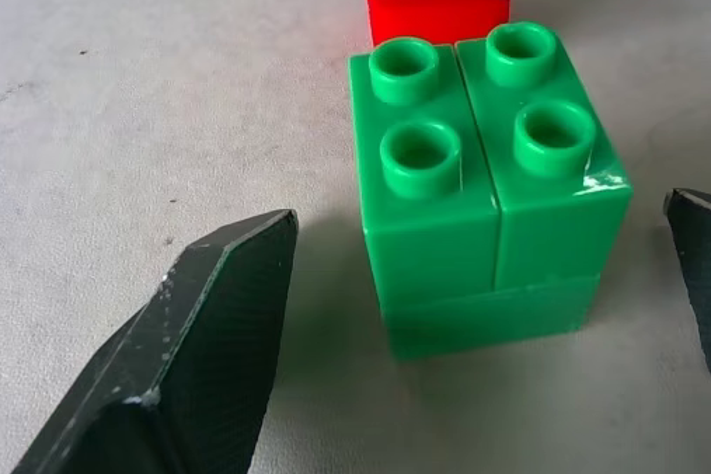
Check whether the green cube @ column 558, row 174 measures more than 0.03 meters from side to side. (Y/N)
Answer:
N.
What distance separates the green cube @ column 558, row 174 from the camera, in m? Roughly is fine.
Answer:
0.07 meters.
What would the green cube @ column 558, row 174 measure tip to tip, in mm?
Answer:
38 millimeters.
